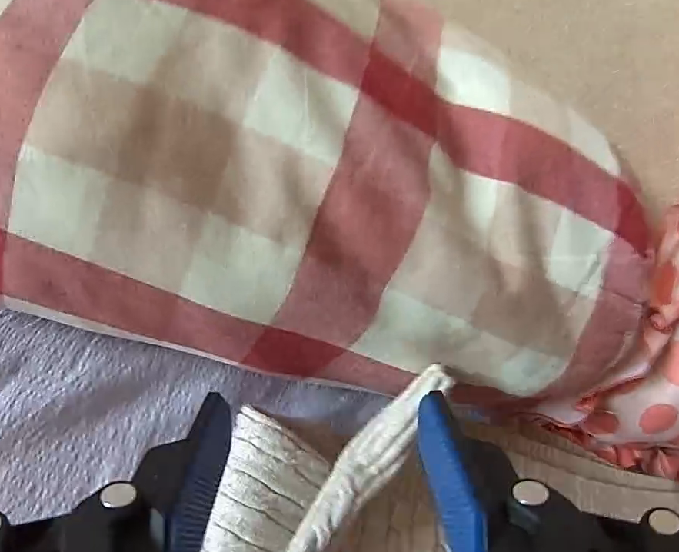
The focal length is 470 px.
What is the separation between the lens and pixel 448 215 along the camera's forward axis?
0.165 meters

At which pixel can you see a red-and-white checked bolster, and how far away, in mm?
[215, 187], 144 mm

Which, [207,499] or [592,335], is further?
[592,335]

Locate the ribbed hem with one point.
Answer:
(392, 410)

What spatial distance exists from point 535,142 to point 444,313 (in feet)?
0.276

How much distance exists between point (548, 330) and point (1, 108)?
0.223 m

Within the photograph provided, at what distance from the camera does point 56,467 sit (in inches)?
5.70

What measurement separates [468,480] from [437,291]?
0.092 metres

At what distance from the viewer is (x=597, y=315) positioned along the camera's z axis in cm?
18.9

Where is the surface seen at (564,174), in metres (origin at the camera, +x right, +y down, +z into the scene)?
(0.096, -0.044, 0.183)

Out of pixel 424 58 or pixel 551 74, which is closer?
pixel 424 58

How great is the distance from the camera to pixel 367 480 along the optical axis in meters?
0.168

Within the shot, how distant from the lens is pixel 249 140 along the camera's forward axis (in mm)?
144

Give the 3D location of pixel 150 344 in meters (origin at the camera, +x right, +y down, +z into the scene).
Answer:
(-0.084, 0.030, 0.197)

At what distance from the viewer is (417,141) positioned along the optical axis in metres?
0.165

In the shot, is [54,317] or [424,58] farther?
[424,58]

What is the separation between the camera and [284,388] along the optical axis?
0.218m

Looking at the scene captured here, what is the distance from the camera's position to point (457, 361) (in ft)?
0.618

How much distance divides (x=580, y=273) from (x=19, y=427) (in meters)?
0.238
